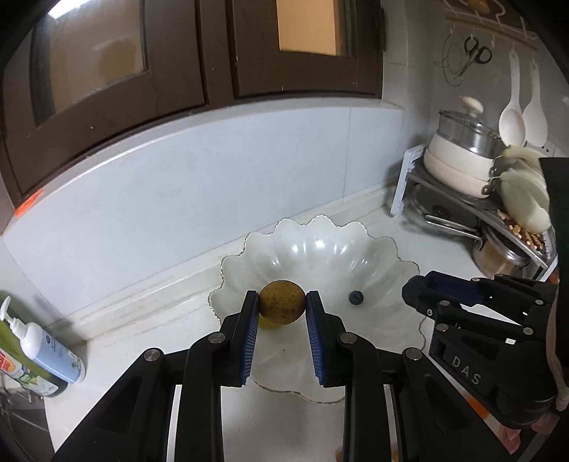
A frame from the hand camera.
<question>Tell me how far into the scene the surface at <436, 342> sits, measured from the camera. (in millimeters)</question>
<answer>I'd say 79 millimeters.</answer>
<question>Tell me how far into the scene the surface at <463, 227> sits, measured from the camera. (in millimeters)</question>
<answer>I'd say 332 millimeters.</answer>
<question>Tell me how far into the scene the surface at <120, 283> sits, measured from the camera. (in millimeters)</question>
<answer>I'd say 261 millimeters.</answer>
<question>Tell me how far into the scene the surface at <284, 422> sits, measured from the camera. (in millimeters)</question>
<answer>I'd say 192 millimeters.</answer>
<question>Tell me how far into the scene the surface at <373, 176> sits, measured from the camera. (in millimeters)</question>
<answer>I'd say 439 millimeters.</answer>
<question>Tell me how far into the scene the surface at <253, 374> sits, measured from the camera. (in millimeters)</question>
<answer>I'd say 187 millimeters.</answer>
